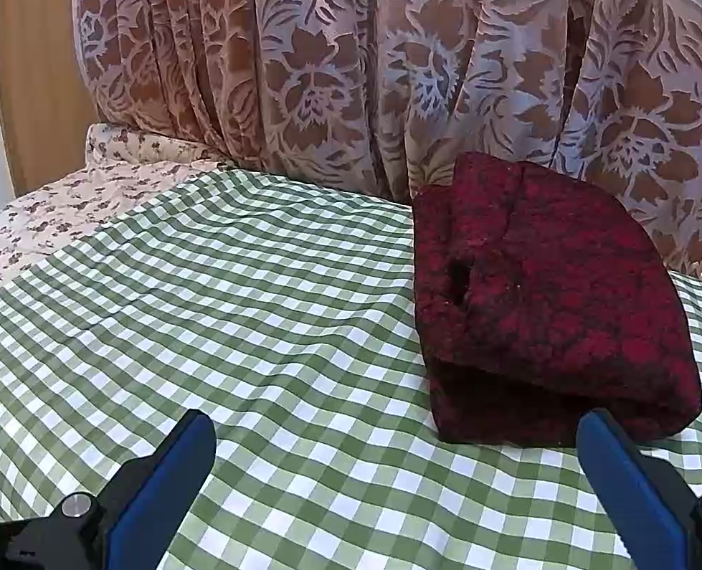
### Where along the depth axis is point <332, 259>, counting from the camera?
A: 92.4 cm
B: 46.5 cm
B

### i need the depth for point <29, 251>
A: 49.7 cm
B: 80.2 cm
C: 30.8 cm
A

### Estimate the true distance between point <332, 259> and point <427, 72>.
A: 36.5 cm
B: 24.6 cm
B

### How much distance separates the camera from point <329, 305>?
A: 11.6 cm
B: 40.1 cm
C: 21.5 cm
B

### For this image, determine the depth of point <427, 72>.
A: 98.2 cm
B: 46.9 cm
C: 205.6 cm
B

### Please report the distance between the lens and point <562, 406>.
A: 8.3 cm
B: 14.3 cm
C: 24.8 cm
C

